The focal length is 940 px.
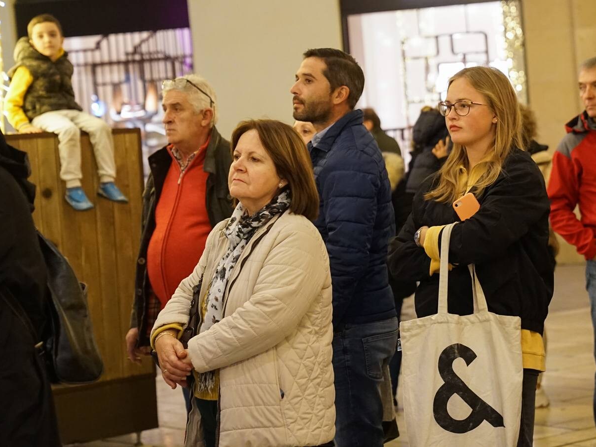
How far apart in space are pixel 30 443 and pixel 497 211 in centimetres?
158

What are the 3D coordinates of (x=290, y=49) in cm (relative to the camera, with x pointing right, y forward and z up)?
(-9, 1044, 193)

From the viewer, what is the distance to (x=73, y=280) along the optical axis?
314 cm

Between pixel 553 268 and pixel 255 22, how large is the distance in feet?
25.5

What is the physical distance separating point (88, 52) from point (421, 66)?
4.82 metres

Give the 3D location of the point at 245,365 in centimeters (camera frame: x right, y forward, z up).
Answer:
(-15, 266, -40)

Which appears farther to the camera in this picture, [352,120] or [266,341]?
[352,120]

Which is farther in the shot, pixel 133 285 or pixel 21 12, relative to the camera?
pixel 21 12

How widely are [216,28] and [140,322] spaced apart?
6.92 meters

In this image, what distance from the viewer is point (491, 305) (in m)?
2.94

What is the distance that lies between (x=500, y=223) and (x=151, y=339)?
1136mm

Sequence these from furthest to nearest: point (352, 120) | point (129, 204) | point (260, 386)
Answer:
point (129, 204)
point (352, 120)
point (260, 386)

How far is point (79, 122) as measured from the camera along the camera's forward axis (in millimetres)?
5517

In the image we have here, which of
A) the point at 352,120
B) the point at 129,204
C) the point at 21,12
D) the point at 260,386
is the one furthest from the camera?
the point at 21,12

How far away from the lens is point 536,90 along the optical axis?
44.3ft

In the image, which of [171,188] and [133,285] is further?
[133,285]

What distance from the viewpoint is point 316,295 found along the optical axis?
8.92 ft

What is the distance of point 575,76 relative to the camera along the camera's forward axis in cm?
1336

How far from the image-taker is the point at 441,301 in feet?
9.48

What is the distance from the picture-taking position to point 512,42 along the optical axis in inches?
532

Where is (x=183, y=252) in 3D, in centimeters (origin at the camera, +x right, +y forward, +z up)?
(-49, 401, -12)

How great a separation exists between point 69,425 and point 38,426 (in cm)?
257

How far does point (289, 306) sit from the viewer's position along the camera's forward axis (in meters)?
2.63
